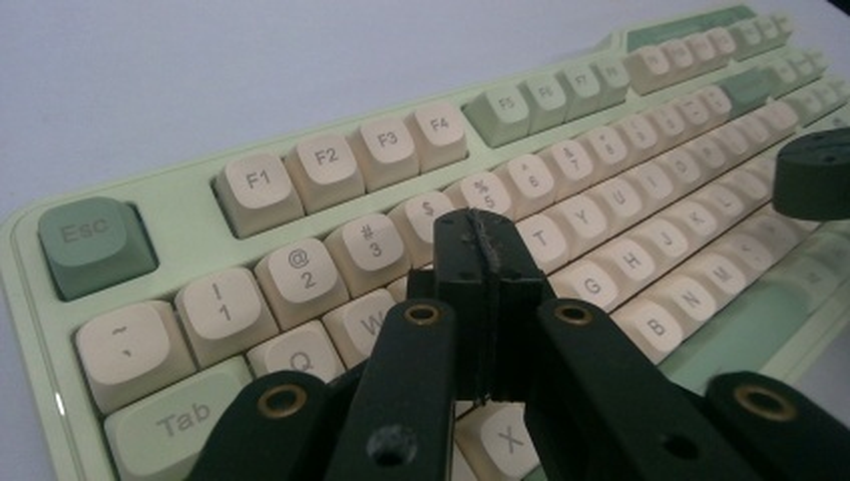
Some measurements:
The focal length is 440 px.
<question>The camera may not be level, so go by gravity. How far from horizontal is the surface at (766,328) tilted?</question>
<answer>9 deg</answer>
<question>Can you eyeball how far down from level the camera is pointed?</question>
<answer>56 deg</answer>
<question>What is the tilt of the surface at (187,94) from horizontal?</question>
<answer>0 deg</answer>
